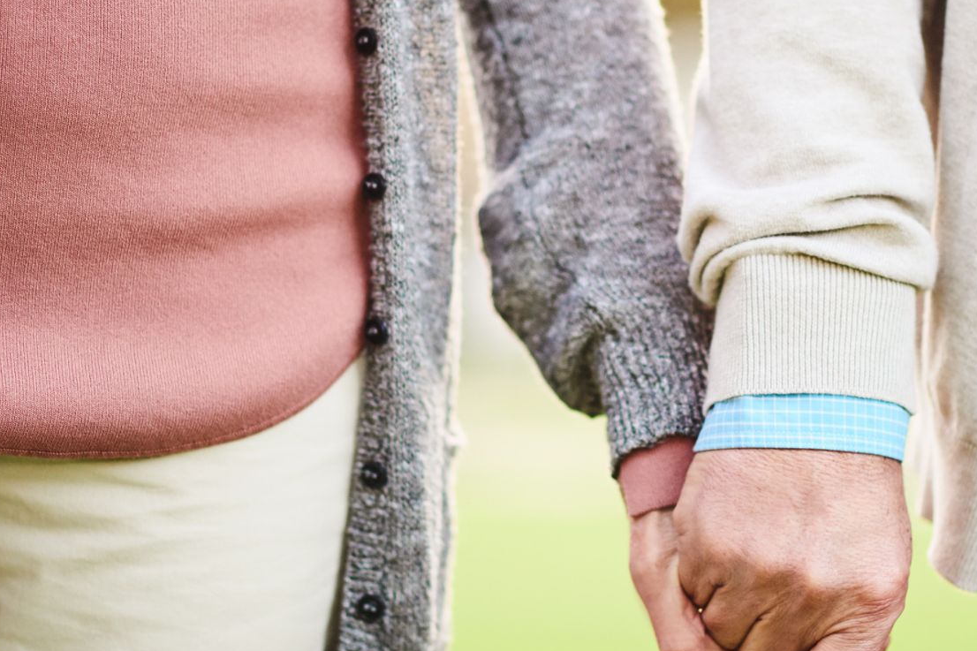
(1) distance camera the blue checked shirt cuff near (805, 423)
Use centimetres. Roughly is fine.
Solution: approx. 70 cm
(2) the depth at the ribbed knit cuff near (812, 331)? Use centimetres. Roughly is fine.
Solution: approx. 71 cm
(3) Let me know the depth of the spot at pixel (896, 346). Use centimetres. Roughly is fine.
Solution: approx. 72 cm
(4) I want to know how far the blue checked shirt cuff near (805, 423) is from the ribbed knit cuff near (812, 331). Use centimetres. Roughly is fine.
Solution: approx. 4 cm
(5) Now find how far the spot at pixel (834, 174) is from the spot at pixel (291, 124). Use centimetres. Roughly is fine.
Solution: approx. 25 cm
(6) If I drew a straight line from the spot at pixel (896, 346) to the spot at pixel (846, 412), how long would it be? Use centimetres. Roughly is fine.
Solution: approx. 4 cm
